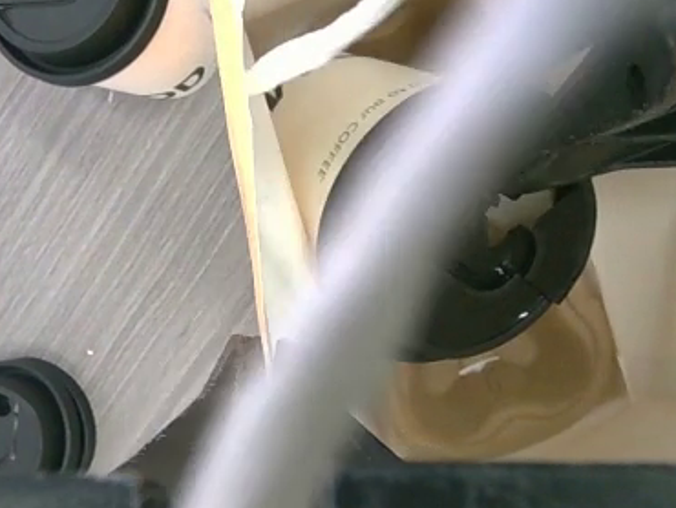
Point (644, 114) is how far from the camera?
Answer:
13.2 cm.
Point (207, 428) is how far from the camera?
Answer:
9.4 cm.
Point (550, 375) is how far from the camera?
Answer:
35.9 cm.
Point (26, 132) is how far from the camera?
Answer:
42.3 cm.
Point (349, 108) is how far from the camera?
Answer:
20.9 cm.
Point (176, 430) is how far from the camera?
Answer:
9.4 cm.
